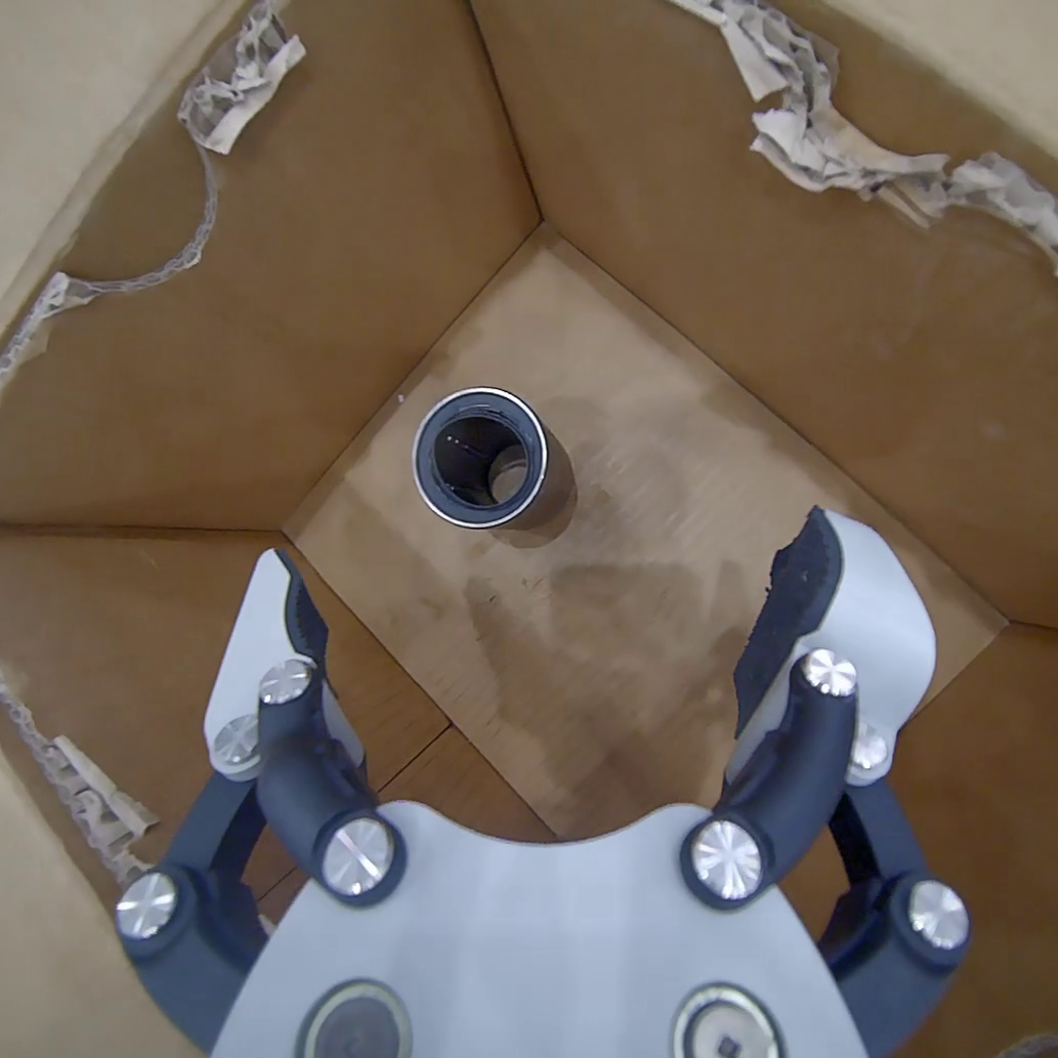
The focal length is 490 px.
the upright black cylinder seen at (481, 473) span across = 0.05 m
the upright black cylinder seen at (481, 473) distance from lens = 0.23 m
